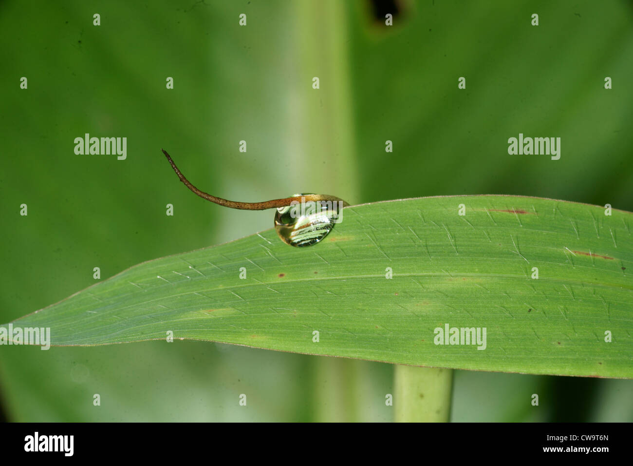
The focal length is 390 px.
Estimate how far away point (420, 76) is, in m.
0.05
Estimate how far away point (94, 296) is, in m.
0.04
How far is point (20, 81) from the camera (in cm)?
5.6
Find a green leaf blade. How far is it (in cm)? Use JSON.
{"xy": [403, 302], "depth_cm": 3.3}
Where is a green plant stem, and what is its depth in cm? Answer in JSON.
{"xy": [422, 394], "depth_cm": 4.3}
